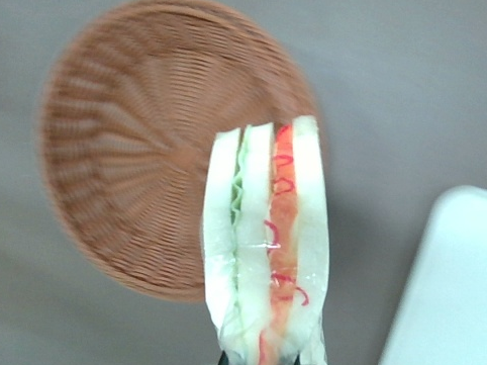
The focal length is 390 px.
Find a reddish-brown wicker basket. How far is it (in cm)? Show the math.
Position in the image: (168, 72)
Endpoints: (85, 253), (235, 11)
Span in the image = sqrt((235 - 85)**2 + (253 - 11)**2) = 285 px
Physical span ~ 28.5 cm
Depth = focal length * physical span / span in the image = 390 * 28.5 / 285 = 39.0 cm
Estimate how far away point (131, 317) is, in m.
0.483
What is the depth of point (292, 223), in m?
0.153
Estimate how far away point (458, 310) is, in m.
0.428
